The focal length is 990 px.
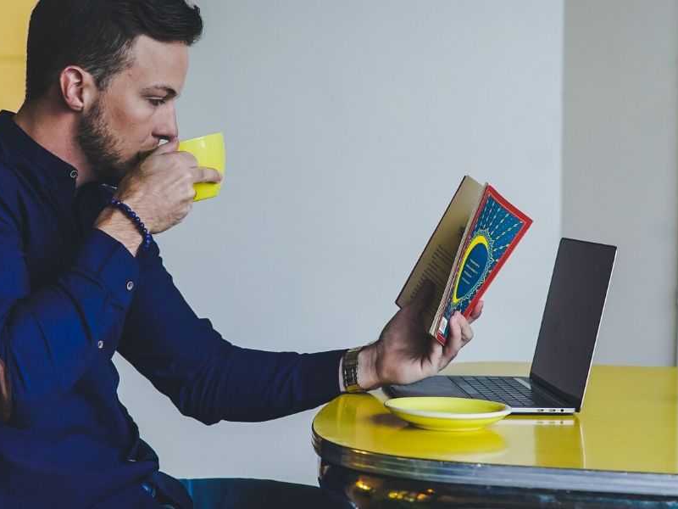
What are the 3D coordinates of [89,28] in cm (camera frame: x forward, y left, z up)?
(139, 35, 32)

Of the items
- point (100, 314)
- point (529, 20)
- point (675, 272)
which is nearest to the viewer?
point (100, 314)

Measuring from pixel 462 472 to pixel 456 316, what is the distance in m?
0.34

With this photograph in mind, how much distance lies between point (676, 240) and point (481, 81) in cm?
125

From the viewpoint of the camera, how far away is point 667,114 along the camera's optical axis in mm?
3368

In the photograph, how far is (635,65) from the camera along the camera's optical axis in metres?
3.42

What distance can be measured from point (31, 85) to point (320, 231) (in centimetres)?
119

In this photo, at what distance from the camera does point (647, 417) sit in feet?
4.50

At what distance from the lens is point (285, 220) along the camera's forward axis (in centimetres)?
254

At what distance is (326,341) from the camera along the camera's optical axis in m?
2.55

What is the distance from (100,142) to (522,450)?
73cm

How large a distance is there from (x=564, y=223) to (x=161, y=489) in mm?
2397

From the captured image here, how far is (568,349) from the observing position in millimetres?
1463

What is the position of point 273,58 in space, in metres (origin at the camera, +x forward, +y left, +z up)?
(2.51, 0.17, 0.49)

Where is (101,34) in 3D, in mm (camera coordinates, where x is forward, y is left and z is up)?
(1394, 333, 308)

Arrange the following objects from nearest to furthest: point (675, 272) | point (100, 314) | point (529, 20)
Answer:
point (100, 314), point (529, 20), point (675, 272)

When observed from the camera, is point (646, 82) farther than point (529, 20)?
Yes

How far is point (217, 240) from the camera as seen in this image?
8.35 ft

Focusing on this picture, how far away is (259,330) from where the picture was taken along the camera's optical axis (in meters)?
2.56

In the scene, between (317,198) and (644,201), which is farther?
(644,201)

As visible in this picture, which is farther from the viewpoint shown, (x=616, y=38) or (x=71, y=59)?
(x=616, y=38)

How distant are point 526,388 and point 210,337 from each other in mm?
525

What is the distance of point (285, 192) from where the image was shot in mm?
2535
